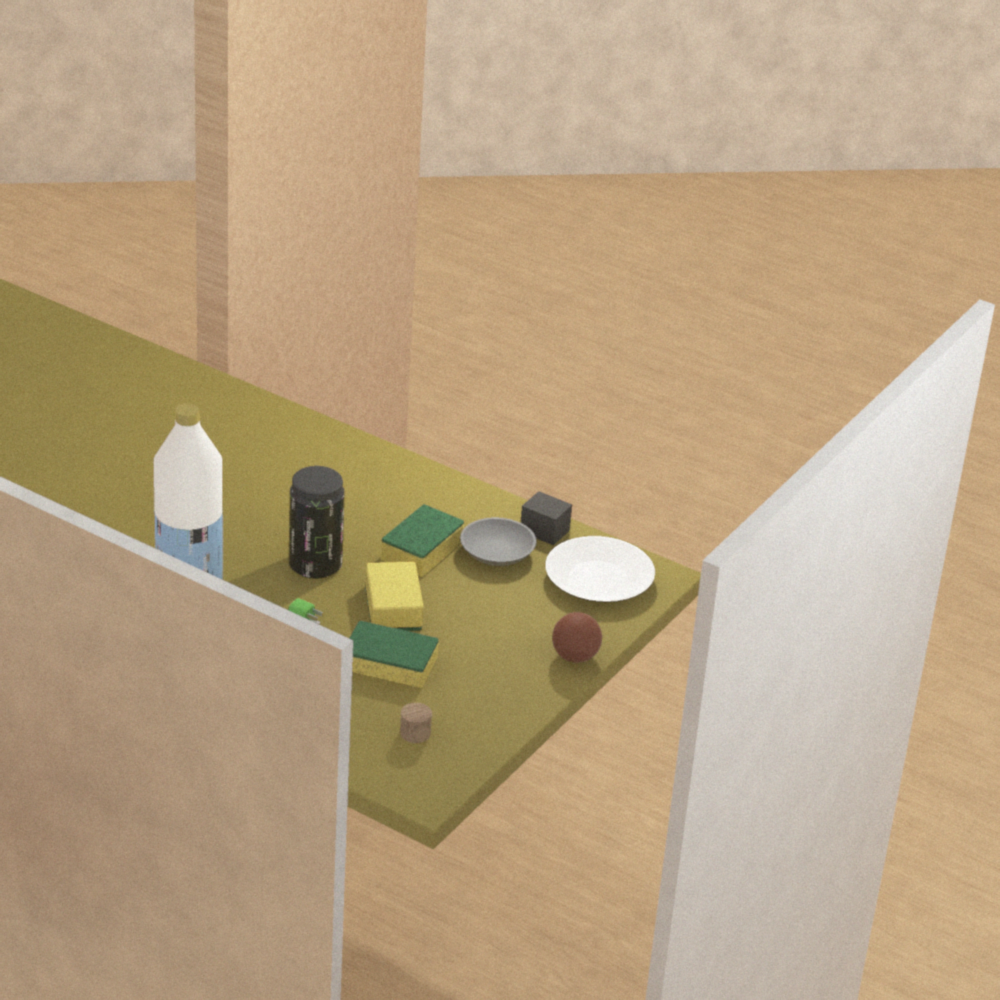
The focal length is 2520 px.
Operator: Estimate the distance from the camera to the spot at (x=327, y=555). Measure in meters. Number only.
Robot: 3.44
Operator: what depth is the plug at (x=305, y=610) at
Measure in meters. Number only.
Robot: 3.36
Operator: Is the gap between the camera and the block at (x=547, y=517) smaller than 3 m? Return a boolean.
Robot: false
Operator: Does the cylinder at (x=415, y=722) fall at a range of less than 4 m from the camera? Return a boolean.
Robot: true
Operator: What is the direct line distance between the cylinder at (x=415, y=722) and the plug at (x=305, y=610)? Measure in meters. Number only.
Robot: 0.28
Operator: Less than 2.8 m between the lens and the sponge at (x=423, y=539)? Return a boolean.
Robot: false
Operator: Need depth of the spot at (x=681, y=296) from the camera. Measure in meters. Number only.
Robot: 5.74
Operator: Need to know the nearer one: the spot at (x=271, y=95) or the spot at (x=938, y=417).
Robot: spot at (x=938, y=417)
